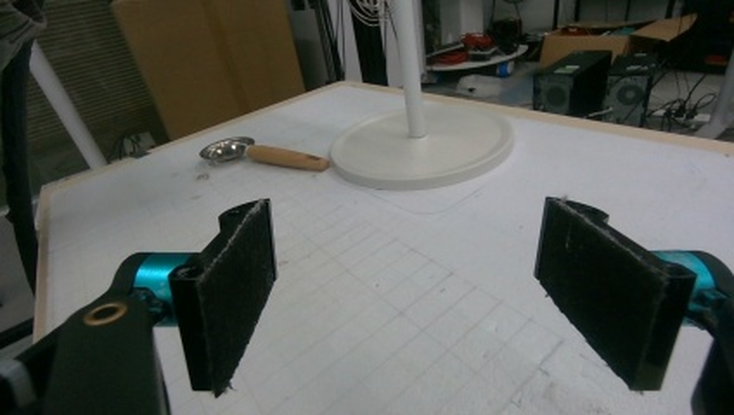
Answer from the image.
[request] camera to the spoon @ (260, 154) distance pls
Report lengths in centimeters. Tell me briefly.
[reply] 46cm or so.
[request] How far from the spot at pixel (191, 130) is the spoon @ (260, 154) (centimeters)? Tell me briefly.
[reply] About 165cm.
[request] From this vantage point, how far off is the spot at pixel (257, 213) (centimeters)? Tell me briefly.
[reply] It's 9cm away.
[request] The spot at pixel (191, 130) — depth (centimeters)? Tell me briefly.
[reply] The depth is 189cm.
